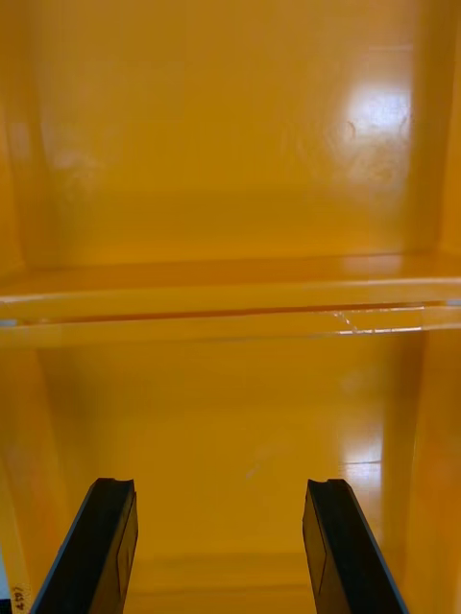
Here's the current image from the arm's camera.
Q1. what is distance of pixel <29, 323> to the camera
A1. 22.1 centimetres

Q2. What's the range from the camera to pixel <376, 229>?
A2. 27.3 centimetres

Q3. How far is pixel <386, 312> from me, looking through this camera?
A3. 22.2 centimetres

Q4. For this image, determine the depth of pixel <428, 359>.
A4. 29.3 centimetres

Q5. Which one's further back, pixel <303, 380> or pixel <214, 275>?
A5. Pixel <303, 380>

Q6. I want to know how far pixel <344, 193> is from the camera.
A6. 26.6 centimetres

